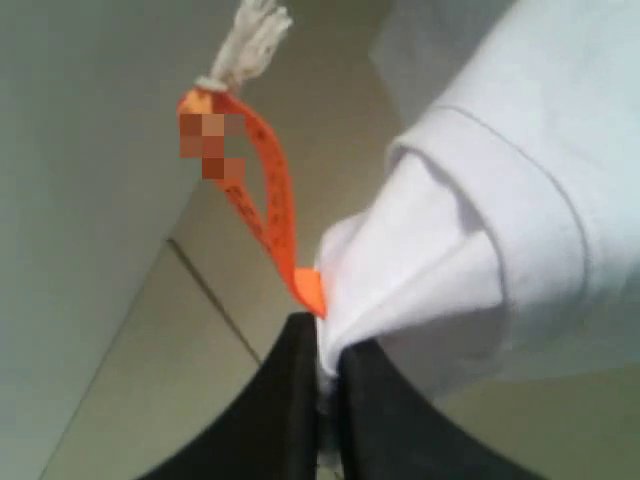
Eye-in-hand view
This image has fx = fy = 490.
**Question:** How far is the spot at pixel (402, 447) from me, looking through this camera? Use m. No need to be exact.
**Answer:** 0.06 metres

**Question:** What's the depth of the spot at pixel (198, 366) in this frame? Use m. No need to be exact.
**Answer:** 0.54 metres

**Question:** Need to know the nearer one: the spot at pixel (114, 164) or the spot at pixel (585, 441).
**Answer:** the spot at pixel (585, 441)

